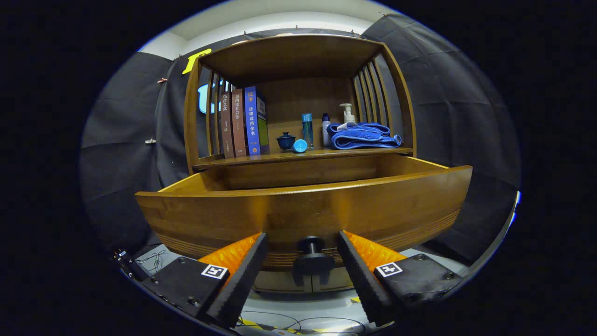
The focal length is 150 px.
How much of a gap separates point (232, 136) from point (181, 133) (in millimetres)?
840

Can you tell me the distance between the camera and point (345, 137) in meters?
0.339

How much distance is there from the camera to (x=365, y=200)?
0.138 metres

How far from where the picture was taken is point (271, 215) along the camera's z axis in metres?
0.140

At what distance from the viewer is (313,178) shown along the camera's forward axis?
421 millimetres

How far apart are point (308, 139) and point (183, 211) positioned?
1.546 feet

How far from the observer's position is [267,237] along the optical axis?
0.147 metres

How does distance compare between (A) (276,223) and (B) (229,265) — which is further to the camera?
(A) (276,223)

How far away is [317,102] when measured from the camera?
58.0 cm

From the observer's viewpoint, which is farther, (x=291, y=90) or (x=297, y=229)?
(x=291, y=90)

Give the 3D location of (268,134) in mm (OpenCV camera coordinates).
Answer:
(-139, -191, 613)

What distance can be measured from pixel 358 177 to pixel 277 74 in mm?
550

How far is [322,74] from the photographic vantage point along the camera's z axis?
0.519m

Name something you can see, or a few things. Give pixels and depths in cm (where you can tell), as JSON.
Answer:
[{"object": "dark round knob", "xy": [311, 255]}, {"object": "dark cap", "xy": [325, 117], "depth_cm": 51.1}, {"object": "round light blue lid", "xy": [300, 146], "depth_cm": 33.8}, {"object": "folded blue towel", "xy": [364, 136], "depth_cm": 32.7}, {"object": "pulled-out brown wooden drawer", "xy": [303, 209], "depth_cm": 13.9}, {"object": "tall blue bottle", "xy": [307, 129], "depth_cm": 51.9}]

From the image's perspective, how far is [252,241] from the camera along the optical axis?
0.420ft

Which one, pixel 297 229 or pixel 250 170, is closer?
pixel 297 229

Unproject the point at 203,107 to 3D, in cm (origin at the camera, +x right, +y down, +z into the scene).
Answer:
(-68.9, -53.9, 80.5)
